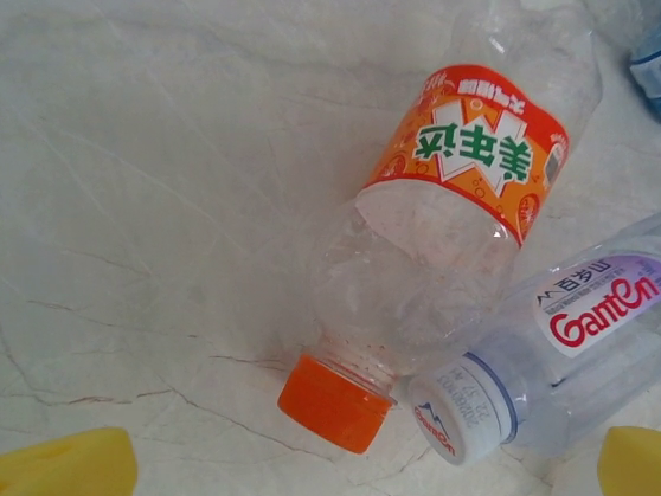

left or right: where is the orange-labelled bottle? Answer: right
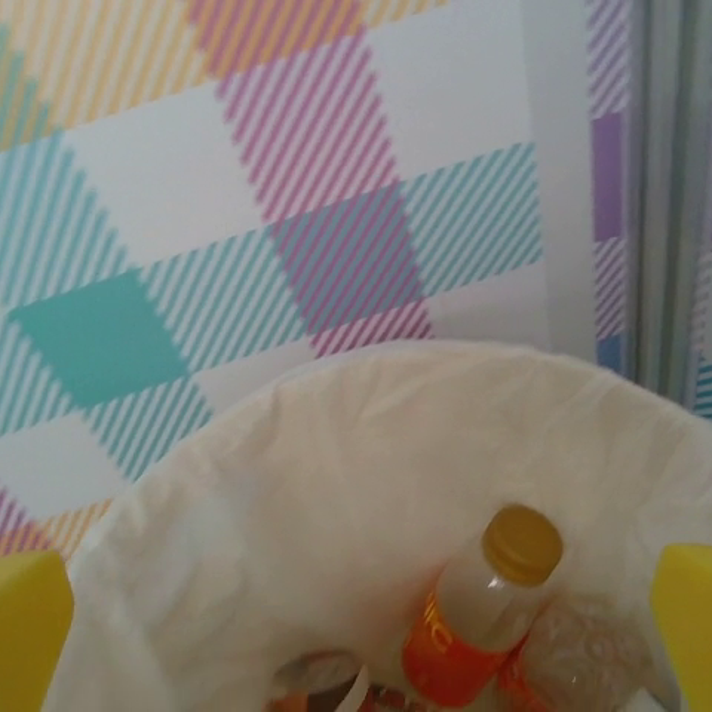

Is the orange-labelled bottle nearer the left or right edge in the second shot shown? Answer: right
